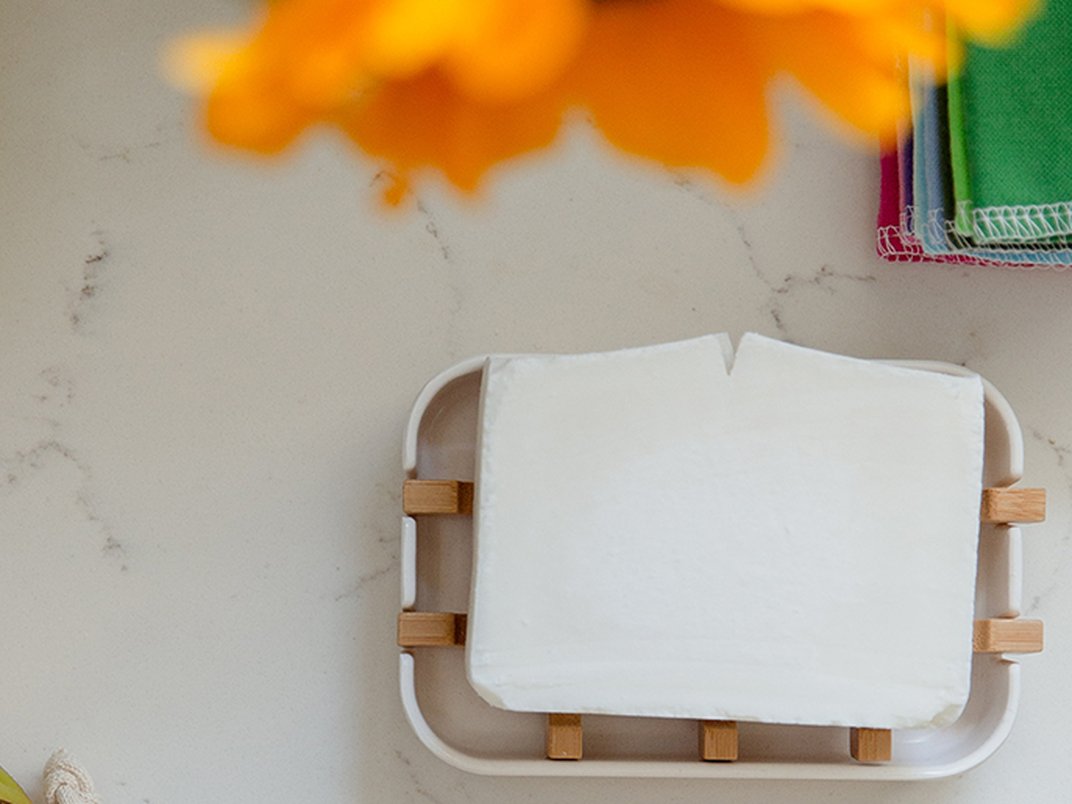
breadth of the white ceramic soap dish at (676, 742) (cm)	14
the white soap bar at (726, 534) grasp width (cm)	11
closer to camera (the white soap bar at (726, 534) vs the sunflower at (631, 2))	sunflower
